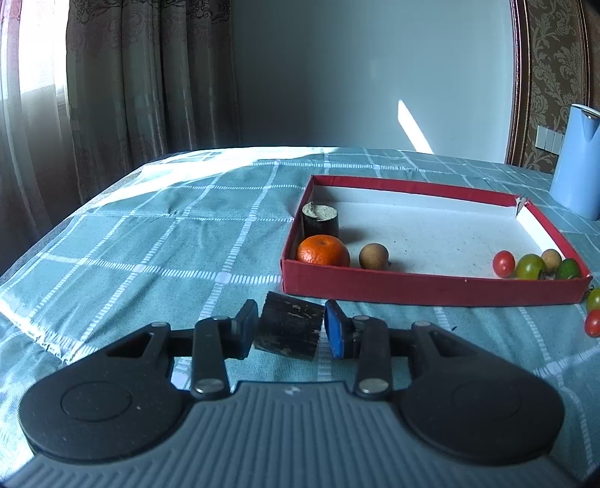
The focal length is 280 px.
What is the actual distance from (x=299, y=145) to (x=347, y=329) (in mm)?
1220

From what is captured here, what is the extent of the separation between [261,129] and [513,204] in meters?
1.15

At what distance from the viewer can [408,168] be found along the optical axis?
477 millimetres

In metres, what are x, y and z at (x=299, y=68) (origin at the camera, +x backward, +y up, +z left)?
(-1.051, 0.729, -0.030)

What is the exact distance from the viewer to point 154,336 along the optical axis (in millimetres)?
80

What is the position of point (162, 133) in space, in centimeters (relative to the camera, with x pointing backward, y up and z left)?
(-84.4, 36.1, 44.9)

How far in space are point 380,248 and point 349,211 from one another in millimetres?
116

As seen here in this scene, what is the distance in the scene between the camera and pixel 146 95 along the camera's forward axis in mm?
698

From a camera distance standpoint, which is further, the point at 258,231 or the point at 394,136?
the point at 394,136

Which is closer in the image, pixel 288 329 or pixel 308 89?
pixel 288 329

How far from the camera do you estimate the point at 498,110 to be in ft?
2.64

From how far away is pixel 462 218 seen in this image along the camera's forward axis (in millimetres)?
315

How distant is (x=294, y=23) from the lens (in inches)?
37.42

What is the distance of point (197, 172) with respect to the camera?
494 mm

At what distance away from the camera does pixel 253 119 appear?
4.060 ft

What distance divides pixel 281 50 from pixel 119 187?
0.97 meters

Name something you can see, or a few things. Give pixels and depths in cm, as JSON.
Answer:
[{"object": "red tomato", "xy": [503, 264], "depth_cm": 20.7}, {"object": "green tomato", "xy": [530, 267], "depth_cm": 18.6}, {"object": "red tray", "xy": [431, 288], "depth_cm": 18.3}, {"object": "teal checked cloth", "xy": [150, 240], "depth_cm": 28.6}, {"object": "brown longan", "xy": [373, 256], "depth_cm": 21.9}]

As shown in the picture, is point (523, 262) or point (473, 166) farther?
point (473, 166)
